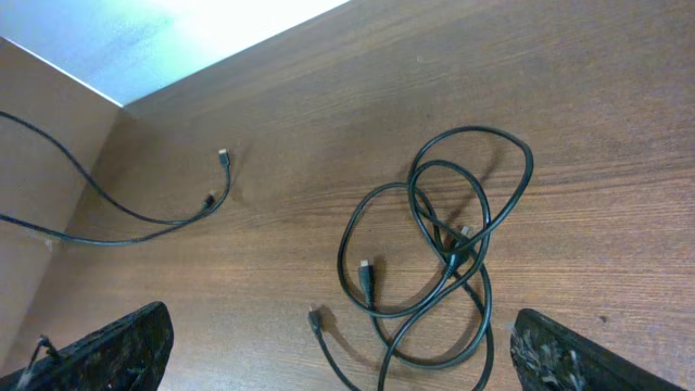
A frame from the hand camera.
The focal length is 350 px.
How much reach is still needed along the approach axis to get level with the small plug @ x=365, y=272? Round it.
Approximately 24 centimetres
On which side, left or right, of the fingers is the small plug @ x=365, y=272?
Right
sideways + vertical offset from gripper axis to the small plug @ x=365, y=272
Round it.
2 centimetres to the right, then 16 centimetres down
